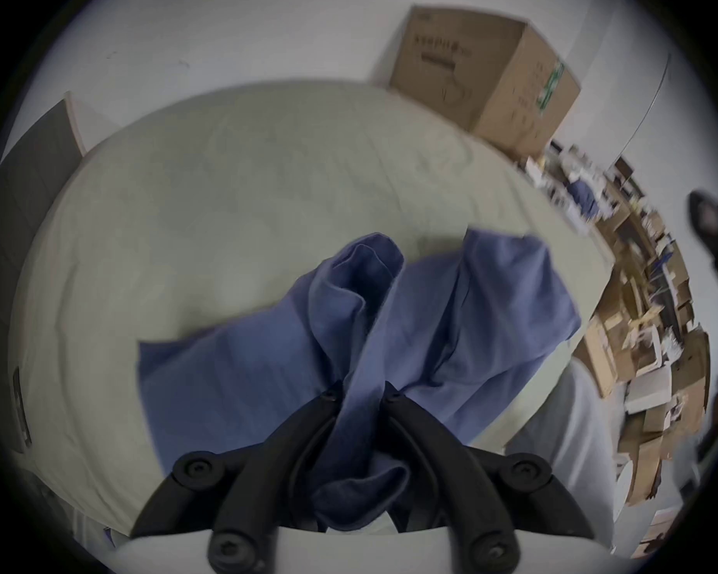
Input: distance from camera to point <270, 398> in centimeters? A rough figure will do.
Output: It's 12 cm away.
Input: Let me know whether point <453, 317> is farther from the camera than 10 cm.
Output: Yep.
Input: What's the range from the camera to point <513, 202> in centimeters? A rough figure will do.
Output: The camera is 34 cm from point <513, 202>.
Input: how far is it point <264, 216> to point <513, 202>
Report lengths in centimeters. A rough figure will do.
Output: Best guess: 43 cm.
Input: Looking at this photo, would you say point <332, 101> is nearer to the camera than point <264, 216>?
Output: Nope.
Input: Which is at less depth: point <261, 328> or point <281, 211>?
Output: It looks like point <261, 328> is nearer.
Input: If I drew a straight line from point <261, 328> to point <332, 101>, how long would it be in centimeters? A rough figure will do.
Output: Estimated: 60 cm.
